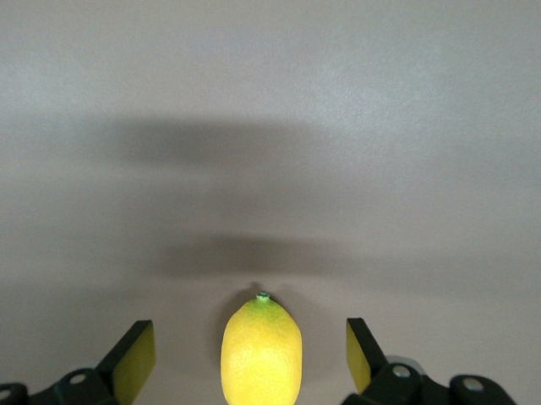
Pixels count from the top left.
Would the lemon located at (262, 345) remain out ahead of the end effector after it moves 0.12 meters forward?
No
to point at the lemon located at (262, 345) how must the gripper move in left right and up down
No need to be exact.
Right: 0.00 meters, down: 0.04 meters
